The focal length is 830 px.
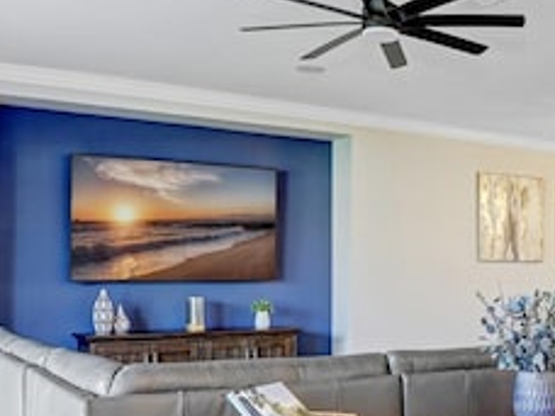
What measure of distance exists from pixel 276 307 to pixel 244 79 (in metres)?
2.16

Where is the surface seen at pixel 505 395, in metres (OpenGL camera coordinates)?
(0.88, -0.73, -3.11)

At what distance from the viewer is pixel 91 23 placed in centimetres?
526

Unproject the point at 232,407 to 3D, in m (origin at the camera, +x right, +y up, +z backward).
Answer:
(-0.14, -0.63, -2.65)

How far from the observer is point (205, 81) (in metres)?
6.60

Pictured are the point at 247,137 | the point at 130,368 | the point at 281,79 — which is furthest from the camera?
the point at 247,137

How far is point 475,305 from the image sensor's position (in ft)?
26.7

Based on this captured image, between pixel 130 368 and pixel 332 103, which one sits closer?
pixel 130 368

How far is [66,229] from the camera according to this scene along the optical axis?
22.5 ft

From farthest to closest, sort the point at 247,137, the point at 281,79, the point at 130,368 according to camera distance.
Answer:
the point at 247,137
the point at 281,79
the point at 130,368

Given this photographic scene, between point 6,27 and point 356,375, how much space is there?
3.55 m

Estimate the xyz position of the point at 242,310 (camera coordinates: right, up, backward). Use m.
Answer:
(-0.29, -0.91, -7.44)

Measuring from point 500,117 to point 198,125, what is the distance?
269 cm

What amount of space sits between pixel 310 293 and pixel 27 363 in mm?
4406

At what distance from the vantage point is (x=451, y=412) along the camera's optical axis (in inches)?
118

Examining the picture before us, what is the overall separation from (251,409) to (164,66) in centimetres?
424

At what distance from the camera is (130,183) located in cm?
702

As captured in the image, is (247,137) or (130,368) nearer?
(130,368)

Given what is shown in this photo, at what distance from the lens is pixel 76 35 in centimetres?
552

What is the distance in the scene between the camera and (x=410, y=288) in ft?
25.8

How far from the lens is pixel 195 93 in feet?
22.6

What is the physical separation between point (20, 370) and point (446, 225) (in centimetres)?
534
